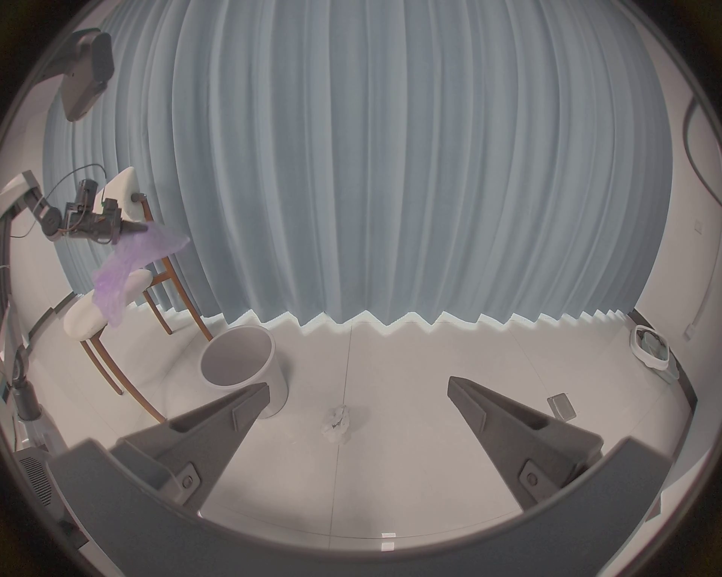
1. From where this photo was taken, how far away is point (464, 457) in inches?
15.3 inches
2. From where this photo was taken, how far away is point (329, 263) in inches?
27.6 inches
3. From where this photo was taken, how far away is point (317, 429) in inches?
19.5 inches
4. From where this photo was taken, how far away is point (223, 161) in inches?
19.5 inches
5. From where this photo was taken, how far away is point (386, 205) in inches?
23.1 inches
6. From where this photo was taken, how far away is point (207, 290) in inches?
31.8 inches
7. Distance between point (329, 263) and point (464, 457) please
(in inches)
29.4 inches
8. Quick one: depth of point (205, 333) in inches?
27.0 inches
